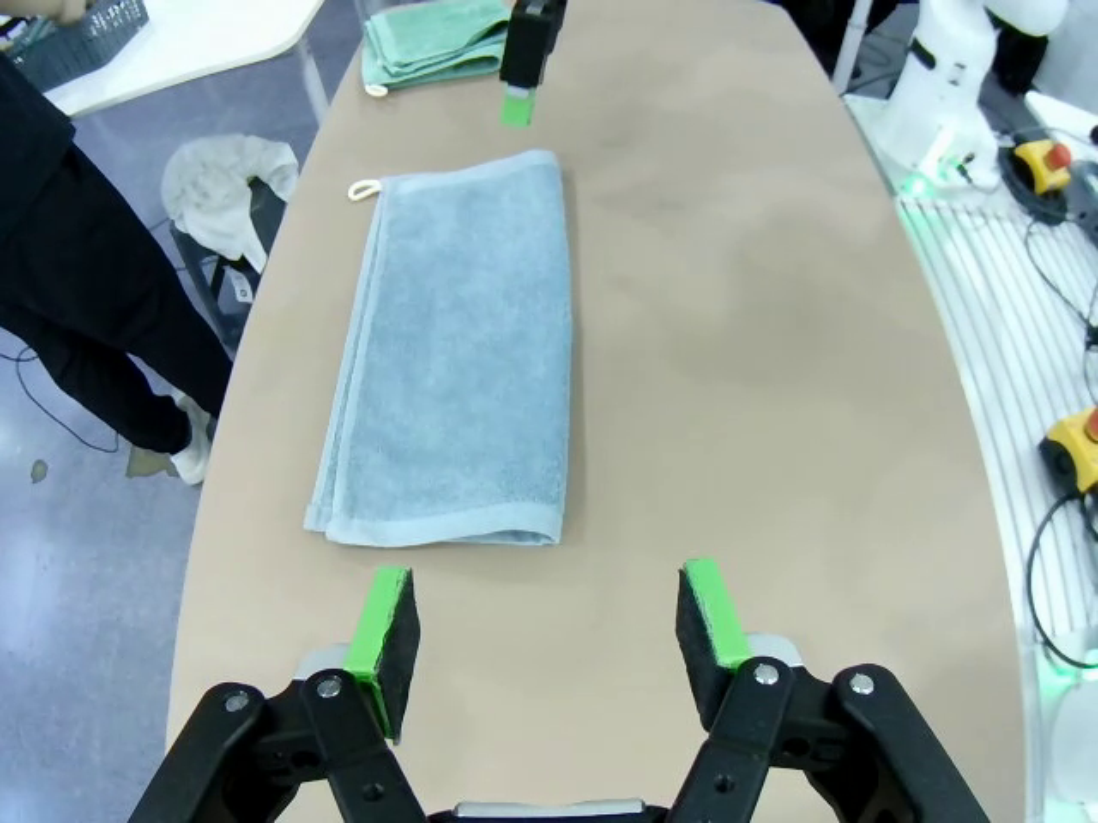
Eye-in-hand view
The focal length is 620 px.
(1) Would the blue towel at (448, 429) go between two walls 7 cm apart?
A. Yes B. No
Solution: B.
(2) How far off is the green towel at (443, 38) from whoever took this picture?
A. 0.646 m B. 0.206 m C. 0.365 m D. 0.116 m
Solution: A.
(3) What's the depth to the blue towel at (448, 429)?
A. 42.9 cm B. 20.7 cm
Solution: A.
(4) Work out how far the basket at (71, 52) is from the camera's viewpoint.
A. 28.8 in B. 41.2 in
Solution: A.
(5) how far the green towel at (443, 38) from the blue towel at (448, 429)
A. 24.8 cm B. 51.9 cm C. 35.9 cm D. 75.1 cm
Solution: B.
